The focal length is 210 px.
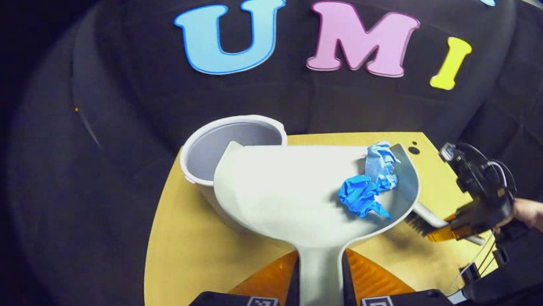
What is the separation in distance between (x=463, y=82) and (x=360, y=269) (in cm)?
101.9

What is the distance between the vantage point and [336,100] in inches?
29.36

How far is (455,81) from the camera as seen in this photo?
0.586m

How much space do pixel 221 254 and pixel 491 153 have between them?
4.079 ft

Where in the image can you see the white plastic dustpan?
[293,196]

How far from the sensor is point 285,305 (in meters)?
0.068

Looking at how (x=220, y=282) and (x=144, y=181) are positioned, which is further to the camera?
(x=144, y=181)

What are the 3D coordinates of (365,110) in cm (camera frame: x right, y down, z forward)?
(36.8, -20.5, 76.9)

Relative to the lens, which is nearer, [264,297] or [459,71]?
[264,297]

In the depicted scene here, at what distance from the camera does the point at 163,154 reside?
2.884ft

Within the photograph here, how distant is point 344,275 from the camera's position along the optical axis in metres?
0.089

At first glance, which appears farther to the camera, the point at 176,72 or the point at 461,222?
the point at 176,72

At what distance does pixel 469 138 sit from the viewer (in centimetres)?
74.3

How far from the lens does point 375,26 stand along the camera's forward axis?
0.499 meters

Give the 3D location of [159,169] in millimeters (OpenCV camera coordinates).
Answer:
(-552, 72, 910)

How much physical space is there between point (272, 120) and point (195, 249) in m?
0.431

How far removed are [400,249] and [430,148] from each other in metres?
0.579

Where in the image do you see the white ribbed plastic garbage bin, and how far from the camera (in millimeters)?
[208, 156], 529 millimeters

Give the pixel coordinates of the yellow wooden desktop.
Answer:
(189, 258)

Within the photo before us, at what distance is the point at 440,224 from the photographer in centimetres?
24.7
